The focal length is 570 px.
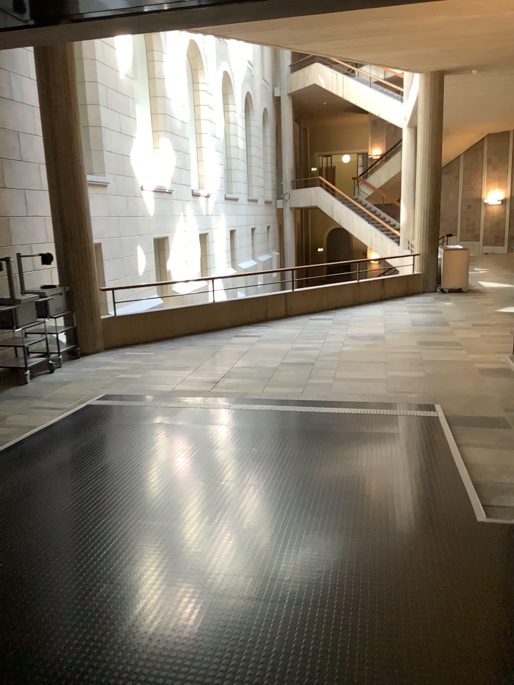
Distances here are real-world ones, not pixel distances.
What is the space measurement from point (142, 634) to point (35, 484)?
1765 mm

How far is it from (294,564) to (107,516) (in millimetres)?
1181

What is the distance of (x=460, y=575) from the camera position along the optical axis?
2.66m

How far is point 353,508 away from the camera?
337cm

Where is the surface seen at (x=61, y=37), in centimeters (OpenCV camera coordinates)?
(-112, -171, 327)

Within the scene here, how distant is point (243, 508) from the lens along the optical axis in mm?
3418

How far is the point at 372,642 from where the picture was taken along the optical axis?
222 cm

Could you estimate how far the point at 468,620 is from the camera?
235 centimetres

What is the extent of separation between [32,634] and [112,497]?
1.25 m

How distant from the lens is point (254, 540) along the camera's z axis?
3.04m

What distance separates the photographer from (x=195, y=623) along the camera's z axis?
2.36 meters

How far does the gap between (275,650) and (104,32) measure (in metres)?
3.35

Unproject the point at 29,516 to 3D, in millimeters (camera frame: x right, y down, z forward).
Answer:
(-1333, 1069, 3348)

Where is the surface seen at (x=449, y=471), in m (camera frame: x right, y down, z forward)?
(1.34, 0.94, 3.92)

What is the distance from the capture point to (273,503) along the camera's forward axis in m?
3.48

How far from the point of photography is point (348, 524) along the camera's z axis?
125 inches
